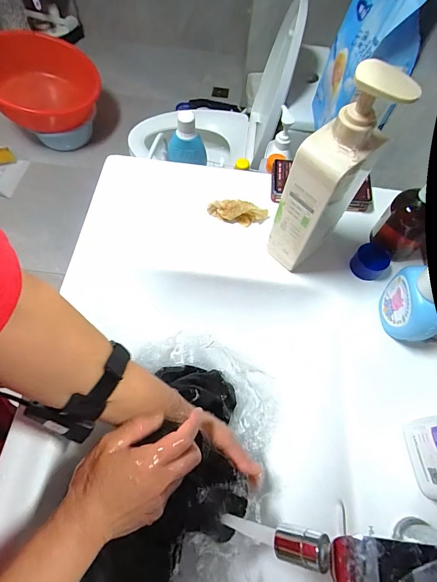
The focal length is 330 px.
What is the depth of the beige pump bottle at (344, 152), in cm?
37.9
